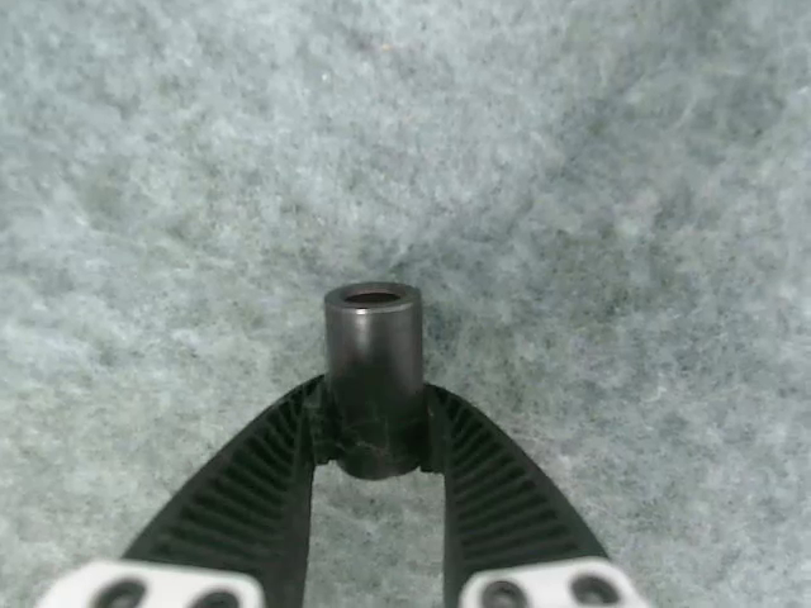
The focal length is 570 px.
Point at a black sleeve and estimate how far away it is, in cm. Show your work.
Pixel: (374, 366)
Endpoints: (370, 283), (380, 477)
Span in the image = sqrt((380 - 370)^2 + (477 - 283)^2) = 194 px
Physical span ≈ 3.8 cm
Depth = focal length * physical span / span in the image = 570 * 3.8 / 194 = 11.2 cm
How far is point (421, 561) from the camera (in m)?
0.137
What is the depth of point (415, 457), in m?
0.113
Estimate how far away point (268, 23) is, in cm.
11.3
